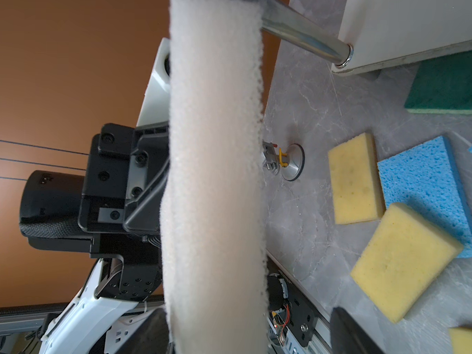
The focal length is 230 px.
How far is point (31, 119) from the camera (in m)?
0.486
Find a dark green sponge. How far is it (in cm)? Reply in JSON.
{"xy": [454, 79], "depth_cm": 24.2}
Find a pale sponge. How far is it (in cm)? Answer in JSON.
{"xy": [410, 250], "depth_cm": 24.7}
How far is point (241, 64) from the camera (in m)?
0.069
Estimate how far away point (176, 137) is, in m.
0.067
